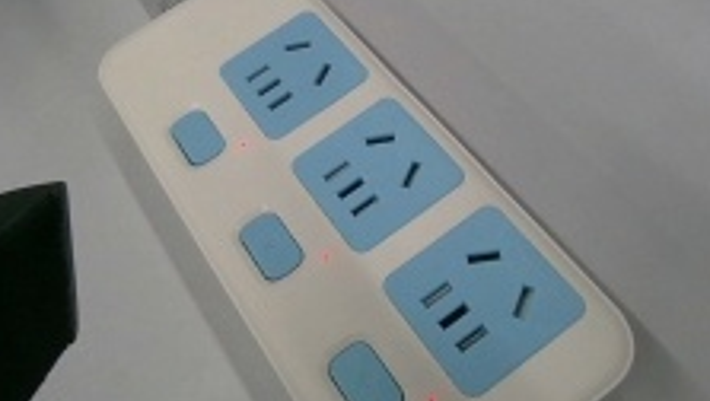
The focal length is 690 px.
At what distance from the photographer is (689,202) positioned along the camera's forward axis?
0.630ft

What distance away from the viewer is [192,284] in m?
0.207

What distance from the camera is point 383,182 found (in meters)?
0.177

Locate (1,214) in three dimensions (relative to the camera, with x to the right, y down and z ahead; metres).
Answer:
(-0.042, 0.002, 0.080)

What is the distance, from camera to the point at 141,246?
0.216 m

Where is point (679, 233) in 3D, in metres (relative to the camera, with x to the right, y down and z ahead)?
(0.087, 0.009, 0.189)

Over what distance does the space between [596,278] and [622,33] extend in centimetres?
8.2

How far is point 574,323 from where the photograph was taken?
155 millimetres

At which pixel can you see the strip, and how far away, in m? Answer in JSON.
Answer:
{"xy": [377, 233], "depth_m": 0.172}

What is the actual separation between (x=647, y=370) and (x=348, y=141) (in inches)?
3.71

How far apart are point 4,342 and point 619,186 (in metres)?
0.167

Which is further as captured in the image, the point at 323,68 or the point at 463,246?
the point at 323,68

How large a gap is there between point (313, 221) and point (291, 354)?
3.4cm

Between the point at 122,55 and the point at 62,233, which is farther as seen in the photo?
the point at 122,55

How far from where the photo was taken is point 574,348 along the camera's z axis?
15.3 cm

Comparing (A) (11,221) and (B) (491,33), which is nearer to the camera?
(A) (11,221)

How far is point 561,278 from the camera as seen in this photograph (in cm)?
15.9

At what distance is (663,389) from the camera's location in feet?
0.569
